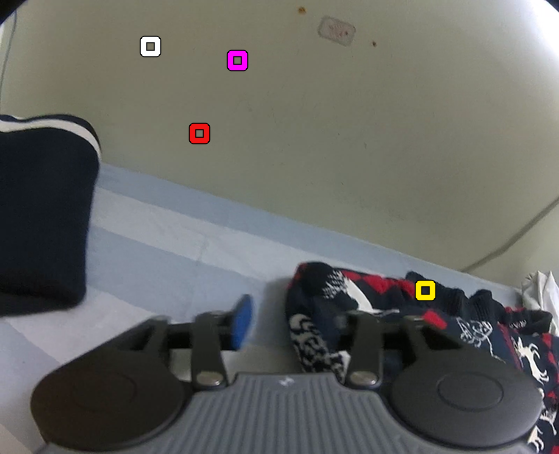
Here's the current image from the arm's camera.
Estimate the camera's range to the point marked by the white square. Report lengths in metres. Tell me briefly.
The point marked by the white square sits about 0.200 m away.

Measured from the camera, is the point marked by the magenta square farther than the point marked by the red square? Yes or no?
no

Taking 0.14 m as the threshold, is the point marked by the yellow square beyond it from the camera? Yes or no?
yes

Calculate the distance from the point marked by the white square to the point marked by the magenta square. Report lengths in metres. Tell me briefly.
~0.107 m

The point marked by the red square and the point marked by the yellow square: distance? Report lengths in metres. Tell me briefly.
roughly 0.293 m

